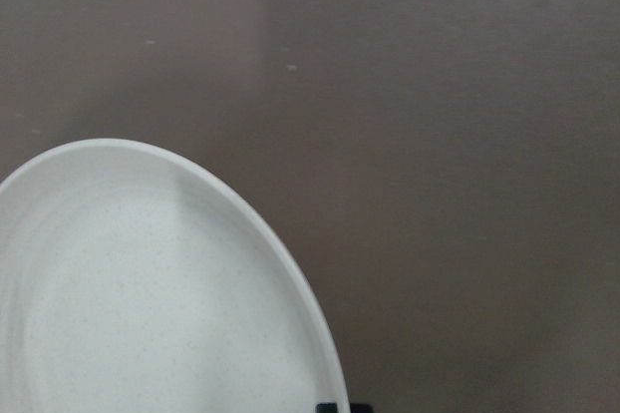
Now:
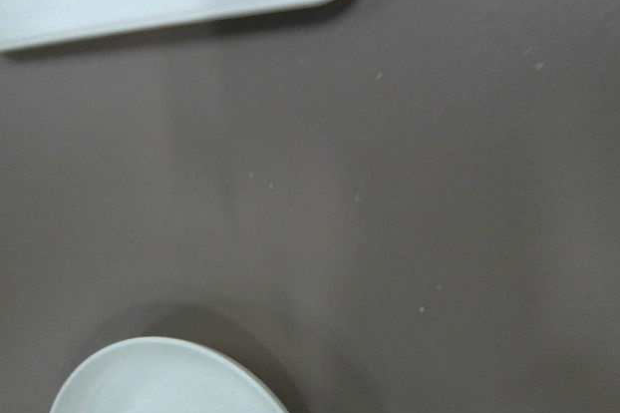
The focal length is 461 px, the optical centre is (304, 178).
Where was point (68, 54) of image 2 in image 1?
out of view
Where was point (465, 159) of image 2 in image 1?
[200, 143]
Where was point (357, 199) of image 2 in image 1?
hidden
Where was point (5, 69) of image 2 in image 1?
out of view
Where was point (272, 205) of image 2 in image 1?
[19, 150]
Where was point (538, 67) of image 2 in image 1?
[281, 66]
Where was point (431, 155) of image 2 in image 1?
[171, 132]
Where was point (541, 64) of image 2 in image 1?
[284, 64]
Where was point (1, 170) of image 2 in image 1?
out of view
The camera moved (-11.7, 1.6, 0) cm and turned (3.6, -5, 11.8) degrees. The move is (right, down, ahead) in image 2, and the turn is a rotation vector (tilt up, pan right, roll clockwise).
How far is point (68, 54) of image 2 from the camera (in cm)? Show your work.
In image 1: out of view, so can't triangulate
Depth by eye ≈ 31.7 cm
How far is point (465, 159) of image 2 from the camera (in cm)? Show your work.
In image 1: (200, 143)
Lens distortion: small
With the camera's turn undone = (200, 143) rotated by (-3.6, 5, -11.8) degrees = (240, 190)
Disparity in x = 240 − 465 = -225 px
Pixels from centre = 240 − 304 = -64 px
Depth = (focal length × move right − pixels from centre × move ahead) ÷ disparity = (461 × (-11.7) − (-64) × 0) ÷ (-225) = (-5393.7 − 0) ÷ (-225) = -5393.7 ÷ (-225) = 24.0 cm
